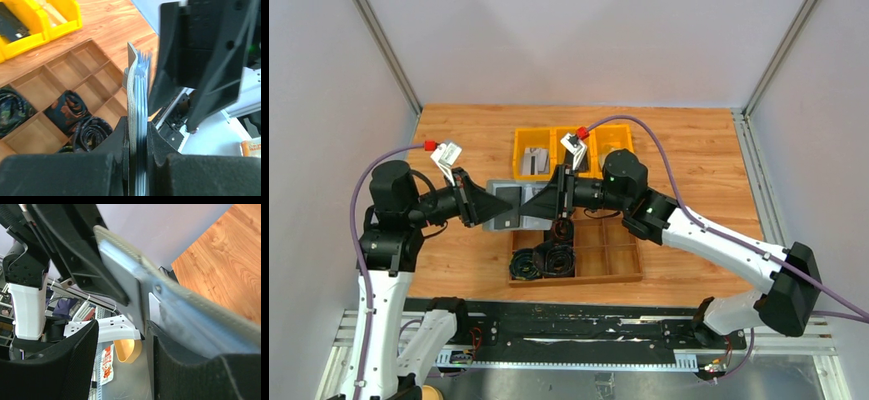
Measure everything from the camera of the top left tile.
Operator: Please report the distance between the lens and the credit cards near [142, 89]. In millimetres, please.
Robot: 120 mm
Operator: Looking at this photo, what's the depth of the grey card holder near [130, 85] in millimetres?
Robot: 122 mm
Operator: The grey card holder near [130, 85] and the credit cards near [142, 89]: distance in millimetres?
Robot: 9 mm
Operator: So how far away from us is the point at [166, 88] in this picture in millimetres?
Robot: 189 mm
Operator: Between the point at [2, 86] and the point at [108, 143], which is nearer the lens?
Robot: The point at [108, 143]
